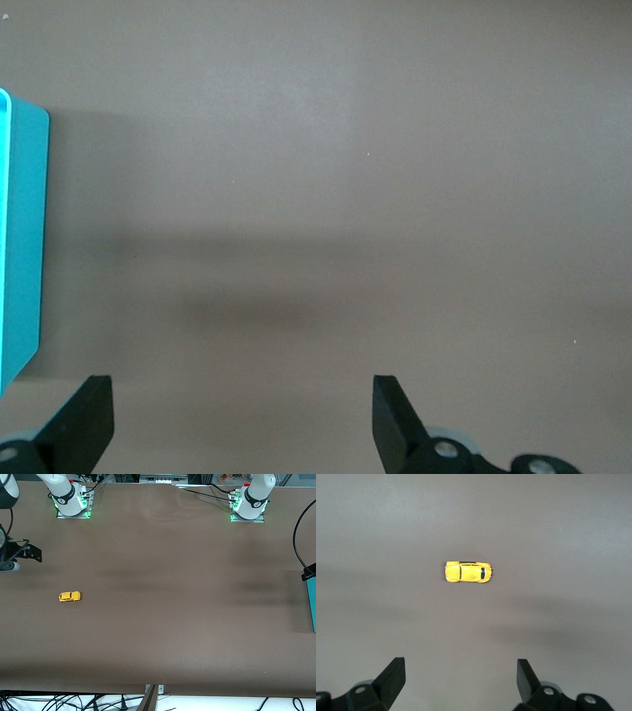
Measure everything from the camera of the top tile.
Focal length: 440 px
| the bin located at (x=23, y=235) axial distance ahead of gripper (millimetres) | 299 |
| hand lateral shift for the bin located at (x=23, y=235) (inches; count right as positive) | -9.9 |
